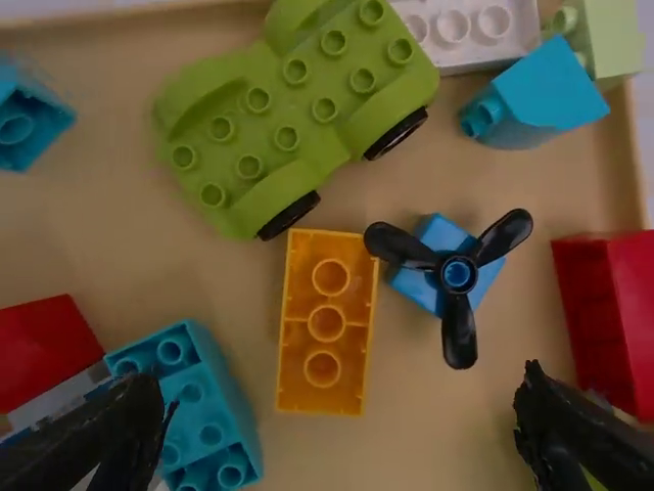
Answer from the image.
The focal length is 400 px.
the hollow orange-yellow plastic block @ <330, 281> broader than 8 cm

no

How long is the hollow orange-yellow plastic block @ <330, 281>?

6.5 cm

